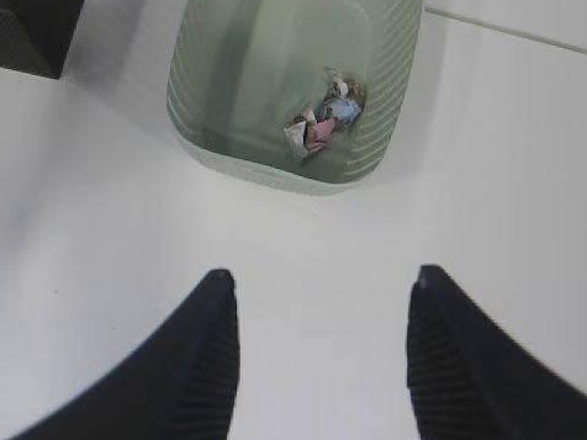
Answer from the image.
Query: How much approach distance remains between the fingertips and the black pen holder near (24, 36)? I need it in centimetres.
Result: approx. 29.1 centimetres
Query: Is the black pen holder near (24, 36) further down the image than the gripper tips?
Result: no
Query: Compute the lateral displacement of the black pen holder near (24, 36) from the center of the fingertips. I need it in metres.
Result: 0.184 metres left
